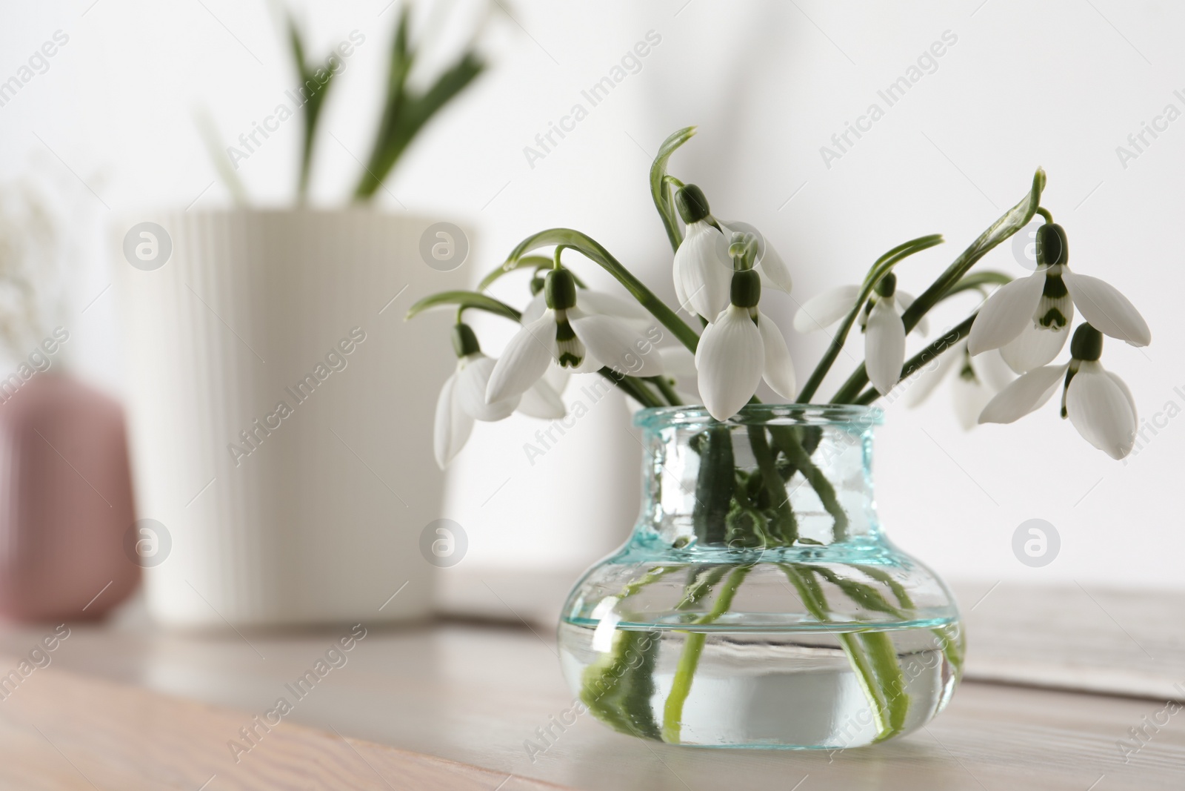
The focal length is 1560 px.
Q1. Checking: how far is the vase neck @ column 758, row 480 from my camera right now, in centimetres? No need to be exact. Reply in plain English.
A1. The camera is separated from the vase neck @ column 758, row 480 by 30cm.

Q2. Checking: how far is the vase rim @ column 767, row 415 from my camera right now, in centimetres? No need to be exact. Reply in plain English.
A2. The camera is separated from the vase rim @ column 767, row 415 by 30cm.

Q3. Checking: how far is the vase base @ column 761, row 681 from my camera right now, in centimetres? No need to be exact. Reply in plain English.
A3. The camera is separated from the vase base @ column 761, row 681 by 29cm.

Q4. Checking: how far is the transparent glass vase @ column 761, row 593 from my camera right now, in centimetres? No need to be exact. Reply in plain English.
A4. The camera is separated from the transparent glass vase @ column 761, row 593 by 29cm.

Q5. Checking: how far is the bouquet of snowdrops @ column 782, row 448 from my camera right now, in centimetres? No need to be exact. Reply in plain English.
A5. The camera is separated from the bouquet of snowdrops @ column 782, row 448 by 30cm.

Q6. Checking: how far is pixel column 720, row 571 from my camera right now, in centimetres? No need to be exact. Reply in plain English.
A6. The camera is separated from pixel column 720, row 571 by 29cm.

